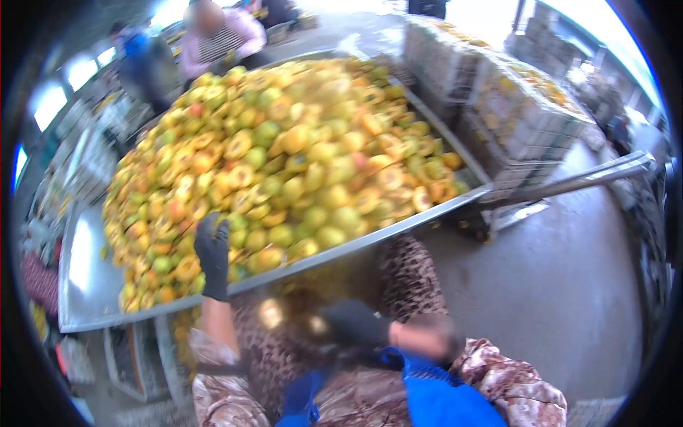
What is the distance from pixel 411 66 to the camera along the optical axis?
95.3 cm

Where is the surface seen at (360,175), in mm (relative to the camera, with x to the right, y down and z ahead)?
(29, -93, 513)

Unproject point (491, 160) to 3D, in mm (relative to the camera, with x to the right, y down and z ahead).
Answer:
(576, -219, 717)

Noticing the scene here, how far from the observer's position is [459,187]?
55.5 cm

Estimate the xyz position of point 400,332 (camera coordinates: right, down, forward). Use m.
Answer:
(0.094, 0.208, 0.340)

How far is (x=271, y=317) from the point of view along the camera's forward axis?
0.896 feet

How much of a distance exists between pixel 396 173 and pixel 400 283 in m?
0.264

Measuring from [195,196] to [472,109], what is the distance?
1.012 m

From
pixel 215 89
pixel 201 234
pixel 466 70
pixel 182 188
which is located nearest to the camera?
pixel 201 234

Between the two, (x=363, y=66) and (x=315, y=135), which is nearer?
(x=315, y=135)

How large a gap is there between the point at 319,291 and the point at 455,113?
917mm

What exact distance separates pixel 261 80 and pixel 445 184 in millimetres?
589

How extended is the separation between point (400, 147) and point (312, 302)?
1.779ft

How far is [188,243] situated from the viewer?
448 millimetres

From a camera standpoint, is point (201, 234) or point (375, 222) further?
point (375, 222)

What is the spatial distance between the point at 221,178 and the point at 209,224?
17.2 cm

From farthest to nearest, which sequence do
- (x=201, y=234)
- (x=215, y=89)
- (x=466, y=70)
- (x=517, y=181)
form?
(x=517, y=181) > (x=466, y=70) > (x=215, y=89) > (x=201, y=234)

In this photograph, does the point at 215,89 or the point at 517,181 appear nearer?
the point at 215,89

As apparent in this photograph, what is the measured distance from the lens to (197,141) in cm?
51.2

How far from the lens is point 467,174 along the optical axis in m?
0.744

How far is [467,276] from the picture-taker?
86.3 centimetres

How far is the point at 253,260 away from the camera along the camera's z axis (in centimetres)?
45.8

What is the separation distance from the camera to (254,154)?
1.691 feet
